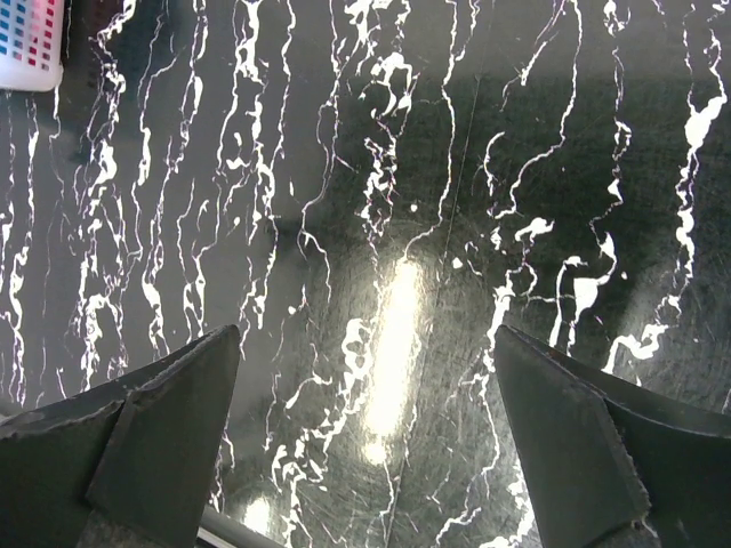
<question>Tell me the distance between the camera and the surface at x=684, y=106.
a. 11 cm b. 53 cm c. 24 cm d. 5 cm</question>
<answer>c.</answer>
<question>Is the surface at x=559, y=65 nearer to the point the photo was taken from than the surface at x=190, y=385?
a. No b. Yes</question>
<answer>a.</answer>
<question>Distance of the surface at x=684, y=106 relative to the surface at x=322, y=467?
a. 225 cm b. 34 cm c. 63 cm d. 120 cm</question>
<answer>b.</answer>
